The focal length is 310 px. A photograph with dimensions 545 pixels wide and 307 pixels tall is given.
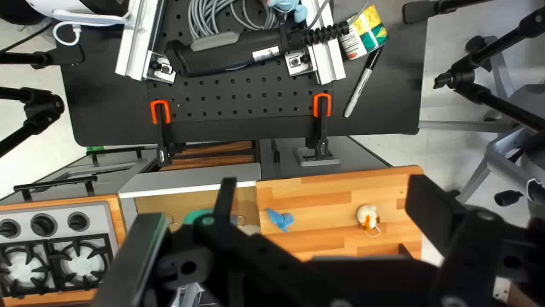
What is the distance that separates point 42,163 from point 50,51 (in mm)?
977

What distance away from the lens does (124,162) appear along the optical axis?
1109mm

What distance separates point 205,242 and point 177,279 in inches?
0.77

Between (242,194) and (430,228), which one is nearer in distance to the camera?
(430,228)

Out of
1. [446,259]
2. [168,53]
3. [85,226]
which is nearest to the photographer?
[446,259]

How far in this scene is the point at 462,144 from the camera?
1.355 metres

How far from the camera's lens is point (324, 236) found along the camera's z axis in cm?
77.9

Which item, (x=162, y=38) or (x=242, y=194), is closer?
(x=162, y=38)

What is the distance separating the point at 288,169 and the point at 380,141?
2.153 feet

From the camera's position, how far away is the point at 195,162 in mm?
1076

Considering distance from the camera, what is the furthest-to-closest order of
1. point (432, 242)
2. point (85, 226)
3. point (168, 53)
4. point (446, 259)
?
point (85, 226) > point (168, 53) > point (432, 242) > point (446, 259)

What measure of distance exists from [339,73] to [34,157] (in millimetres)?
1341

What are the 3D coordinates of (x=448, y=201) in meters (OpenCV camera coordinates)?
(0.072, 0.019, 0.128)

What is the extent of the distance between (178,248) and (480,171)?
1.306 meters

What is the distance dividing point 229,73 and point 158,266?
1.580ft

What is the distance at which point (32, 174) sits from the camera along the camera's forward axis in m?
1.305

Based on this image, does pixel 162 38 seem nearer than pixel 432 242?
No

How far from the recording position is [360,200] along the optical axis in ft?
2.478

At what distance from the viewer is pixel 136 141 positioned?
0.574m

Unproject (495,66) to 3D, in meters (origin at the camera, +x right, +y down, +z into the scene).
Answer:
(0.789, -0.312, 1.110)

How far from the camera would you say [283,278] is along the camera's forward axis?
7.9 cm

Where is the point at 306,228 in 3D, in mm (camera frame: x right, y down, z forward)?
(82, 182, 771)

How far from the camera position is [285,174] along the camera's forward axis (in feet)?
2.653
